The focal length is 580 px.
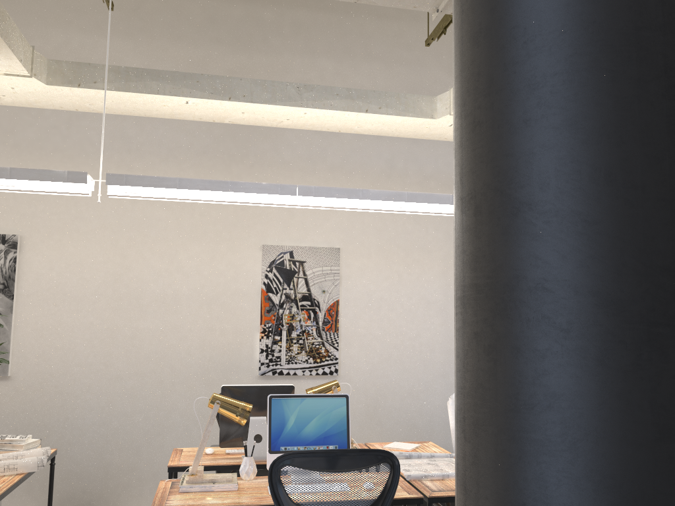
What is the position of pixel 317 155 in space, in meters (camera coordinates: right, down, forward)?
(-0.19, -1.02, 5.59)

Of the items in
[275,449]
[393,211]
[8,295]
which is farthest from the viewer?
[8,295]

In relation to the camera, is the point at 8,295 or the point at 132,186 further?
the point at 8,295

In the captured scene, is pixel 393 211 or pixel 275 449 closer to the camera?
pixel 275 449

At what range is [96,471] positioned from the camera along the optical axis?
16.2 feet

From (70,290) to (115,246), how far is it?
53 centimetres

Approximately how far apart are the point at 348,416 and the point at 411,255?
8.34ft

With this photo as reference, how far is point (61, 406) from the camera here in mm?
4930

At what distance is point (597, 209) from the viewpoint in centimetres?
102

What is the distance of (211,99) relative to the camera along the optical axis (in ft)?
12.8

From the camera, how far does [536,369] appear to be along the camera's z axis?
1.04m

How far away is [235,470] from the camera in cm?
371

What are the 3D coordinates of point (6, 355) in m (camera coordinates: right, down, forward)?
(-2.74, 0.77, 4.84)

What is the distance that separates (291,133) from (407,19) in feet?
5.65

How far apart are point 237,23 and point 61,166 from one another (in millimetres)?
2099

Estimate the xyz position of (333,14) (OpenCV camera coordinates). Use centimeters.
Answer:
(-4, -244, 577)

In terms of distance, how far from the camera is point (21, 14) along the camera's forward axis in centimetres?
518

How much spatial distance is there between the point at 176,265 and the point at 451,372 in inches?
109

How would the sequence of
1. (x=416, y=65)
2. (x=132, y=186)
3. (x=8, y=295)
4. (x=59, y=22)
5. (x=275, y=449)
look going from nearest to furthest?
(x=275, y=449) < (x=132, y=186) < (x=8, y=295) < (x=59, y=22) < (x=416, y=65)

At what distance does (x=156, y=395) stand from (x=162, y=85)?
2.67 meters

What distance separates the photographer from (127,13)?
5365 millimetres

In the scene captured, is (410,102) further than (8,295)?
No

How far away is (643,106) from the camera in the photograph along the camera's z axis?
40.4 inches
